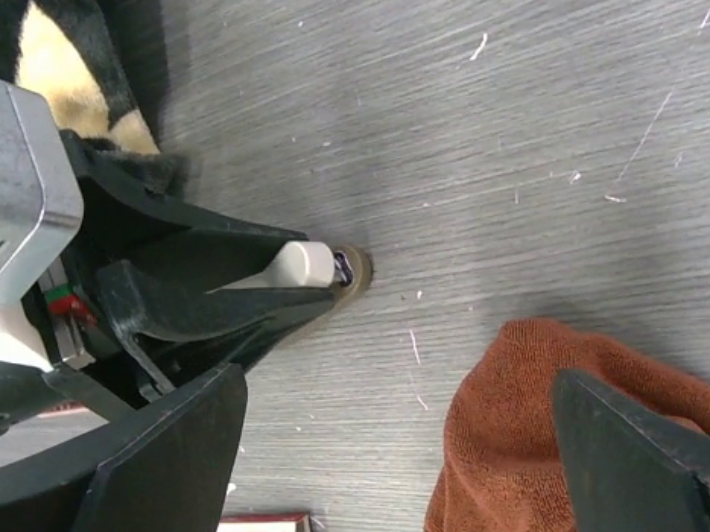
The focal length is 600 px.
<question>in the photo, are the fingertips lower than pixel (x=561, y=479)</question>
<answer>no</answer>
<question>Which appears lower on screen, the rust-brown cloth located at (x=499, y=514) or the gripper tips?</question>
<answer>the rust-brown cloth located at (x=499, y=514)</answer>
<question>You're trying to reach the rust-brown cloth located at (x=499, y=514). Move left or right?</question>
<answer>right</answer>
